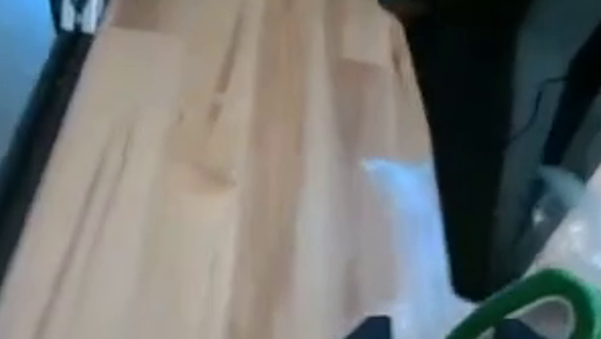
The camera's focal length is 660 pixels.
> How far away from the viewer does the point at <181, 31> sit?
About 44.0 centimeters
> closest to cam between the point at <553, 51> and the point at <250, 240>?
The point at <553, 51>
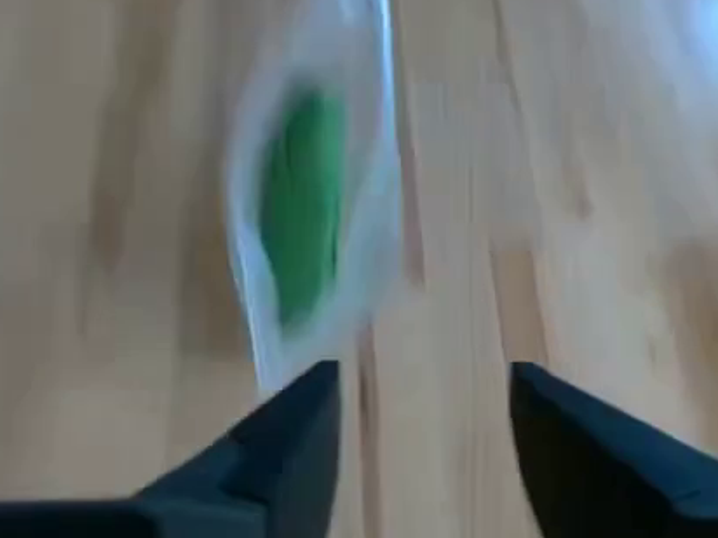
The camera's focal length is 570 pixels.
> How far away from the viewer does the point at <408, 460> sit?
About 27.4 centimeters
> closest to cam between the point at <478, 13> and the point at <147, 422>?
The point at <147, 422>
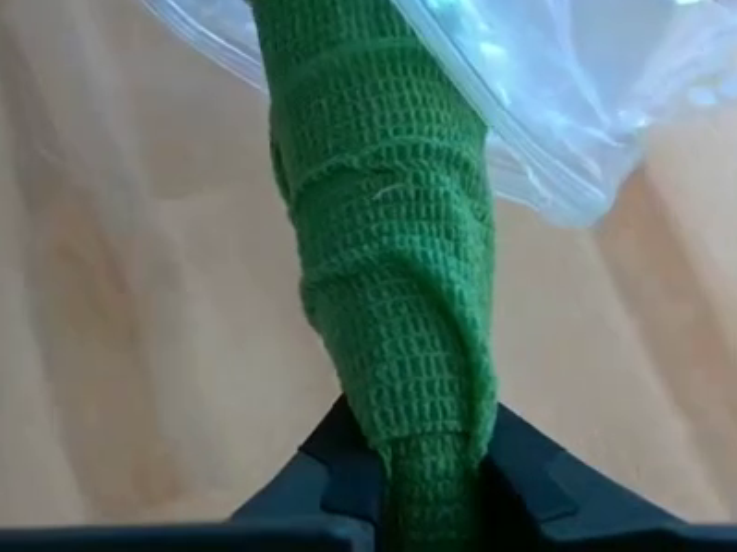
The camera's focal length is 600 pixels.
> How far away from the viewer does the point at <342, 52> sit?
About 9.1 centimeters
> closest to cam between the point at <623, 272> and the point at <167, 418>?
The point at <167, 418>
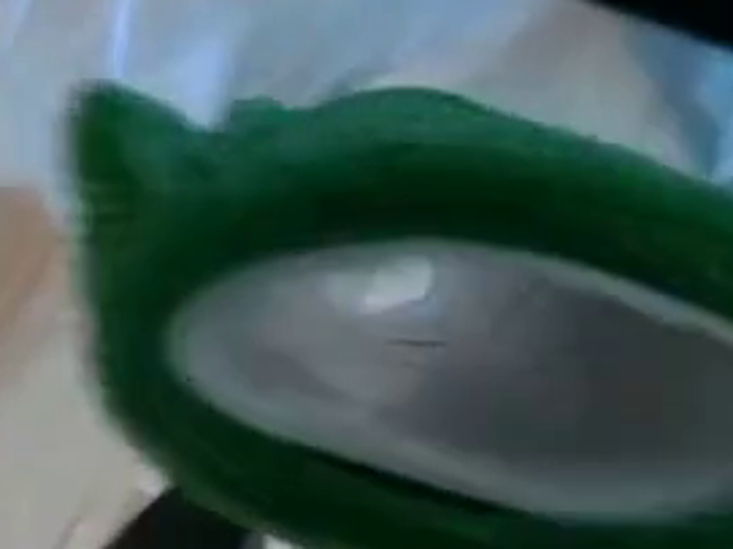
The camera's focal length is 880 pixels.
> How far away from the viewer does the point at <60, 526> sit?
About 22.8 centimeters
